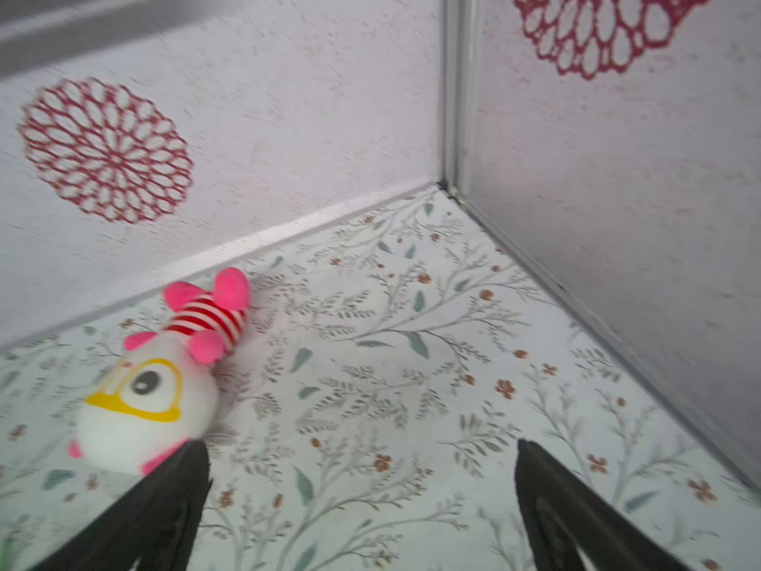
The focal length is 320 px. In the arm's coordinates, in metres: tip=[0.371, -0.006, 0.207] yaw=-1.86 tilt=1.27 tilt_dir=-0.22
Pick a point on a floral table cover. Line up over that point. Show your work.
Floral table cover: at (408, 358)
Spot straight below the gripper: (417, 555)
Offset right in the image: about 0.010 m (measured in the arm's xy plane; from this camera angle, the point appears left of the landing spot)
Offset up in the image: about 0.149 m
Image right, in the arm's axes = (cos(yaw), sin(yaw)) = (cos(-1.86), sin(-1.86)) = (-0.285, -0.958)
Image up, in the arm's axes = (-sin(yaw), cos(yaw)) = (0.958, -0.285)
Move = offset right * image right + offset up * image up = 0.010 * (-0.285, -0.958) + 0.149 * (0.958, -0.285) = (0.140, -0.052) m
Target = tip + move = (0.371, -0.006) + (0.140, -0.052) = (0.511, -0.058) m
Distance to move = sqrt(0.140^2 + (-0.052)^2) = 0.149 m
Lined up already (within 0.02 m)? 0.149 >= 0.02, so no
